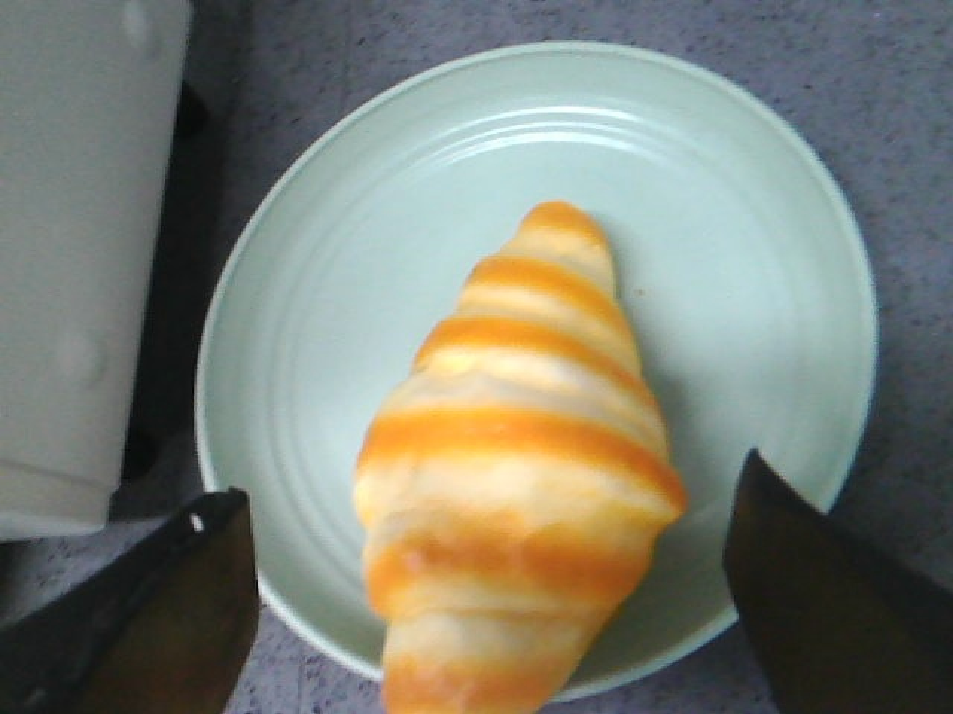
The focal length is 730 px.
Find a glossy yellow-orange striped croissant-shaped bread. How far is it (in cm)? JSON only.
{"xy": [514, 476], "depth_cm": 16.1}
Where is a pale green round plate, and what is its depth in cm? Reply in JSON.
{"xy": [746, 208], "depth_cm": 22.4}
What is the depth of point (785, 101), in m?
0.248
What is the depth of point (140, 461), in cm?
25.4
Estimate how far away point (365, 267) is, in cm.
25.7
